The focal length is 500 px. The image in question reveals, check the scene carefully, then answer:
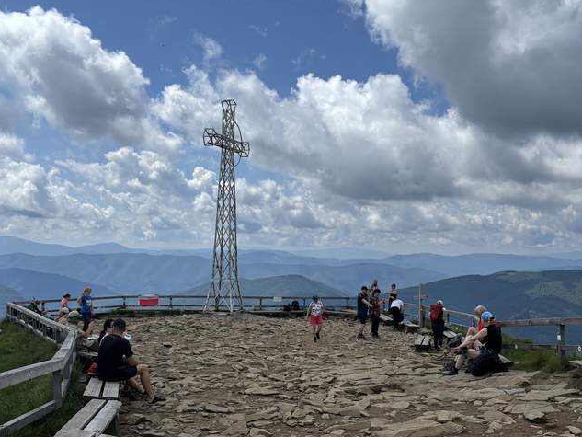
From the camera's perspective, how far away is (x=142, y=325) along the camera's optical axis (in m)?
26.3

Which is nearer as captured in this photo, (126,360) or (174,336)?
(126,360)

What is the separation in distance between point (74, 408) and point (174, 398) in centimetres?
291

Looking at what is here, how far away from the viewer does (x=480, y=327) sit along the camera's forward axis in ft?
45.1

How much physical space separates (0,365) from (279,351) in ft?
29.6

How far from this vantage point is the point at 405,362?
1519 cm

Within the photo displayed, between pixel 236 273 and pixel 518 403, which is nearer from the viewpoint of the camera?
pixel 518 403

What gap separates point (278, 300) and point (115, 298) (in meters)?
11.2

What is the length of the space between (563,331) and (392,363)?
528 cm

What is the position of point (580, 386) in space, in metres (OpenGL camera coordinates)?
(5.79, -3.38, -9.73)

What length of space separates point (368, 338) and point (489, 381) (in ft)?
37.4

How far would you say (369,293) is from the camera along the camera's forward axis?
2327cm

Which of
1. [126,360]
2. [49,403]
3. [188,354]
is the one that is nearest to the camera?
[49,403]

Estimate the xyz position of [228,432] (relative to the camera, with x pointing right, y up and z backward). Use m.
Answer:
(-1.09, -3.75, -8.65)

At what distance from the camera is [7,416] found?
7.08m

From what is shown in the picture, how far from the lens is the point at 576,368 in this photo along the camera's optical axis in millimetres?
10961

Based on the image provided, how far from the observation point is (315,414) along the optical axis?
31.7 ft

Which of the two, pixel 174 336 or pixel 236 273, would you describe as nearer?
pixel 174 336

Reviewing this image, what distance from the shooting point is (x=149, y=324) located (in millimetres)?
26710

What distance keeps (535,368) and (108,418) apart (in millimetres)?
10085

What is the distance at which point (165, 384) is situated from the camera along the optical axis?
40.6 feet

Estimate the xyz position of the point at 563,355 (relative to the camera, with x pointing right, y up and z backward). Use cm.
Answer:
(649, -328, -1162)

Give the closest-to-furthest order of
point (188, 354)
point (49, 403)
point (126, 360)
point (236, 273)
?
1. point (49, 403)
2. point (126, 360)
3. point (188, 354)
4. point (236, 273)
